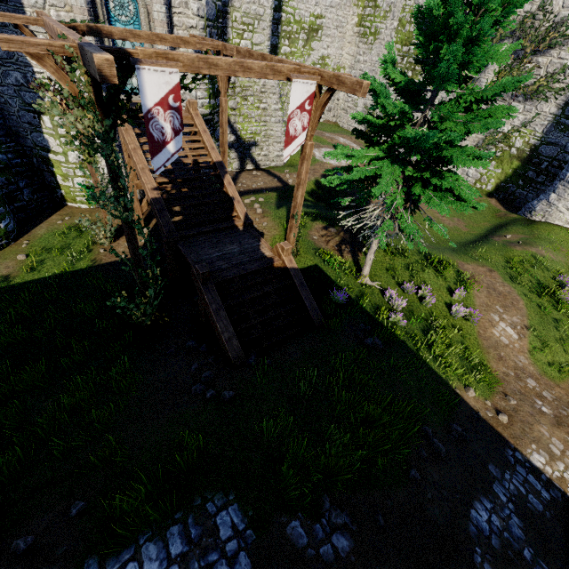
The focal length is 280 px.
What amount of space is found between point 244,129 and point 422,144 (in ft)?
51.8

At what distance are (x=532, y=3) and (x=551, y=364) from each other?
24405 mm

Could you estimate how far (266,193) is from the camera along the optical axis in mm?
17656

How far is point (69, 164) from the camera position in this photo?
13906mm

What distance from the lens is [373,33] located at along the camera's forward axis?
28.3 meters

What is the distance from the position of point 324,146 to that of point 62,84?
24.8 metres

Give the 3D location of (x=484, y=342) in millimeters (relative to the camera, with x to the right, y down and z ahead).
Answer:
(7942, 2317, 11320)

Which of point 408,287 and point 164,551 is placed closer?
point 164,551

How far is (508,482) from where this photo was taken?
22.9 feet

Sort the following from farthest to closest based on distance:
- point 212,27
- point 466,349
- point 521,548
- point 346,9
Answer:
point 346,9 > point 212,27 > point 466,349 > point 521,548

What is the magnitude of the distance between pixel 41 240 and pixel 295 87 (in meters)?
13.0

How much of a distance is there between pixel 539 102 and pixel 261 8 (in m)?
20.0

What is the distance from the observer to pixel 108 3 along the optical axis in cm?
1148

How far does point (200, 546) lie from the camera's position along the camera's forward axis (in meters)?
4.06

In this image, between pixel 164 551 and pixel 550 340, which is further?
pixel 550 340

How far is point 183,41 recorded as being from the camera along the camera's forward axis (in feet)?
35.1

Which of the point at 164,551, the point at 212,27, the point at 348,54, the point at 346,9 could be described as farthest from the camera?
the point at 348,54

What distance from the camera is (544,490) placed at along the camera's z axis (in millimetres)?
7266

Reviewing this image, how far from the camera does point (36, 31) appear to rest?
10781mm

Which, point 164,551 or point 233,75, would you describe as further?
point 233,75

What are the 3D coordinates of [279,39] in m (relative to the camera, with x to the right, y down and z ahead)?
(-0.46, -22.80, 26.48)

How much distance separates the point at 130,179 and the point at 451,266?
51.0 feet

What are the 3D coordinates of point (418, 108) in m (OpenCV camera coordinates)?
(4.03, -5.29, 8.57)
